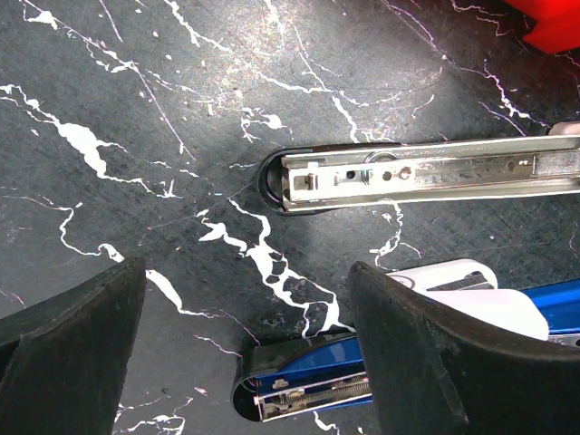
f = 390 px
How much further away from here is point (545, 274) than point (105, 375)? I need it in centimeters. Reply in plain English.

Roughly 10.4 cm farther from the camera.

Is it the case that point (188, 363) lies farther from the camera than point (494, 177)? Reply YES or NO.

YES.

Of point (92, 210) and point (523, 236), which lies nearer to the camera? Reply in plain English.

I'd say point (92, 210).

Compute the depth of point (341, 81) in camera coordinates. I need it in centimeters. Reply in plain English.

It's roughly 17.5 cm from the lens.

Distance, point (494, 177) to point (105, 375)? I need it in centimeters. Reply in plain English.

It comes to 16.0 cm.

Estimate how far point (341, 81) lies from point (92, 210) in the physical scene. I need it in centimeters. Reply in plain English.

Looks like 12.6 cm.

